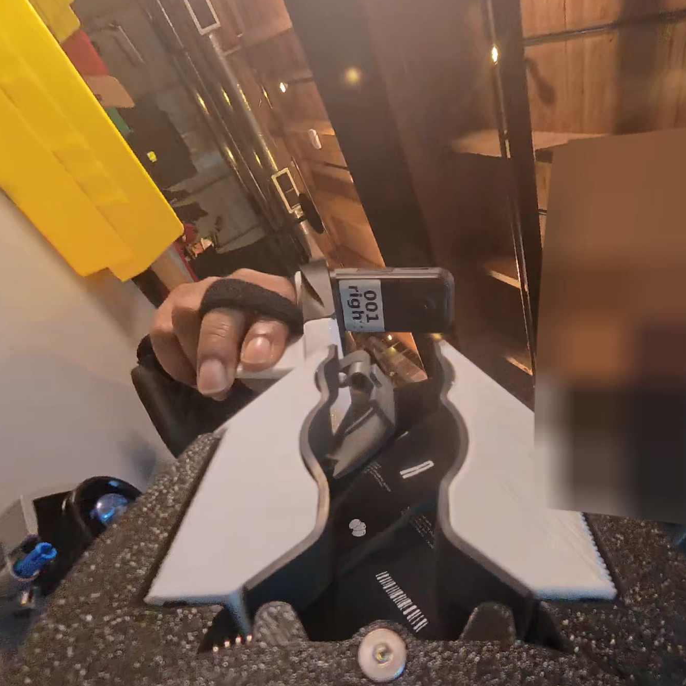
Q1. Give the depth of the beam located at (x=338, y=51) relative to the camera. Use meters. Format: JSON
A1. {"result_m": 3.7}

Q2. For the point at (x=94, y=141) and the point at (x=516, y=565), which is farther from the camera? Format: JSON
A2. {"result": "point at (x=94, y=141)"}

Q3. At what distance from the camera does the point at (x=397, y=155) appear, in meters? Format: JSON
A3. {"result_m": 4.0}

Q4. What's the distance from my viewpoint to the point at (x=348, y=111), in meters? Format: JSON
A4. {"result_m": 3.9}

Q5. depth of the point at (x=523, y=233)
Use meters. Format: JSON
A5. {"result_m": 3.3}

